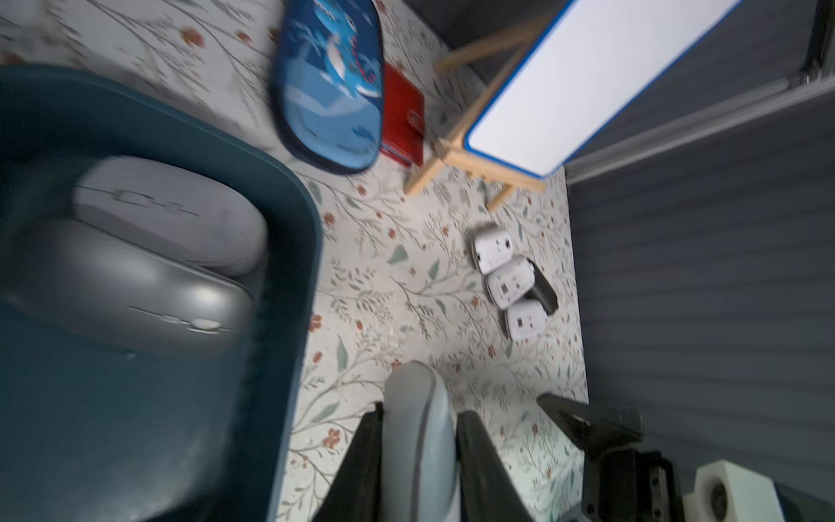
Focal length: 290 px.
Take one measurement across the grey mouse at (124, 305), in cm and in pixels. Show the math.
Real size: about 5.6 cm
Edge pixels: (110, 344), (146, 250)
Size in pixels = sqrt((146 - 110)^2 + (344 - 250)^2) = 101 px
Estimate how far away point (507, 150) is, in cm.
35.4
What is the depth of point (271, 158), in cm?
19.2
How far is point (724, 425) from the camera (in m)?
0.55
